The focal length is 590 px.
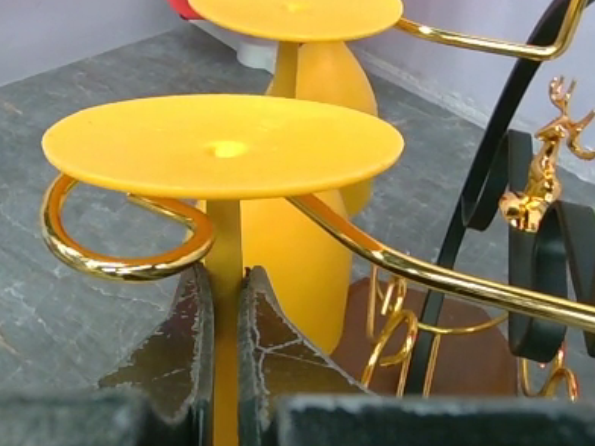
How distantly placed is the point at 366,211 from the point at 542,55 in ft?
1.12

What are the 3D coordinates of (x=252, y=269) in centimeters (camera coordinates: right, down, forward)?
(-1.1, 1.1, 13.9)

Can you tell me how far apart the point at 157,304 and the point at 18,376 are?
10.8 centimetres

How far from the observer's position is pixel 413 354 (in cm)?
38.7

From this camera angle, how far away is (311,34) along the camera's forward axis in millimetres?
187

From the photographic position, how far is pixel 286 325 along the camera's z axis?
0.10 meters

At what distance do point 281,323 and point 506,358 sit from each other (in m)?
0.36

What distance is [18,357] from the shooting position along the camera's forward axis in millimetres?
390

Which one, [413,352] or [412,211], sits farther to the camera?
[412,211]

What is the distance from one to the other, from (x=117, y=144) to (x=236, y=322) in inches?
1.80

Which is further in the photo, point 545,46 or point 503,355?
point 503,355

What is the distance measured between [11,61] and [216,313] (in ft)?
2.36

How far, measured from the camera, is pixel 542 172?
22.8 centimetres

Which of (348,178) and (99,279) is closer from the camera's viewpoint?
(348,178)

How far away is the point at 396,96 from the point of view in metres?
0.70

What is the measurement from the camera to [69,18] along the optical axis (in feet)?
2.40

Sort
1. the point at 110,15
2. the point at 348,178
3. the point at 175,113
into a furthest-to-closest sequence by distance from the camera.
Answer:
the point at 110,15 → the point at 175,113 → the point at 348,178

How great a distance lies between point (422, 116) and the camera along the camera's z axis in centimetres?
67.8

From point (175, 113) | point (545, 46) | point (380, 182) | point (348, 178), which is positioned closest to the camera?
point (348, 178)

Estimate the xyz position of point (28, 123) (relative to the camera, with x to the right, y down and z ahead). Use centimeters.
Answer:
(-28.3, -10.5, 59.5)

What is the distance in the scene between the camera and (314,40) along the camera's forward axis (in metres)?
0.19

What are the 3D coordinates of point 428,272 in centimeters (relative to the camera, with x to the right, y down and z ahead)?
(2.5, 0.9, 11.7)

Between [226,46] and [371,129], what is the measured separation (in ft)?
2.21
